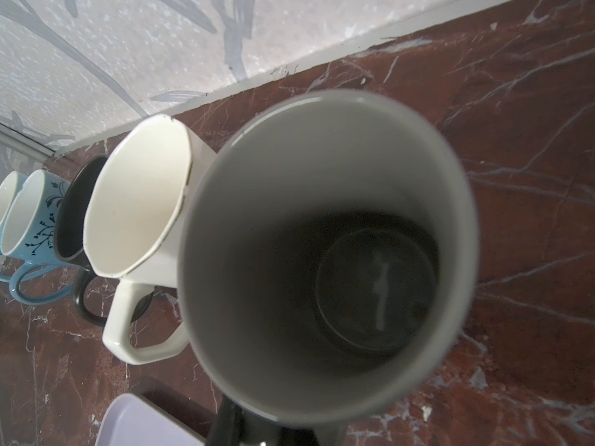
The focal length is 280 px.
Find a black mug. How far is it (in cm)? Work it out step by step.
Location: (68, 232)
Edges: (80, 169), (80, 314)
Apparent size = 314 − 169 = 145 px
Physical size ≈ 11.1 cm
Distance = focal length × physical size / apparent size = 280 × 11.1 / 145 = 21.4 cm
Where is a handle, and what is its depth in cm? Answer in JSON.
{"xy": [131, 291], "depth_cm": 13.6}
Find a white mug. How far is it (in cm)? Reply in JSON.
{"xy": [155, 167], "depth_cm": 16.9}
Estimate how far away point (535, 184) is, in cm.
14.3
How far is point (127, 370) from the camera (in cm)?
27.1
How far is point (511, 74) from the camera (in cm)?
16.3
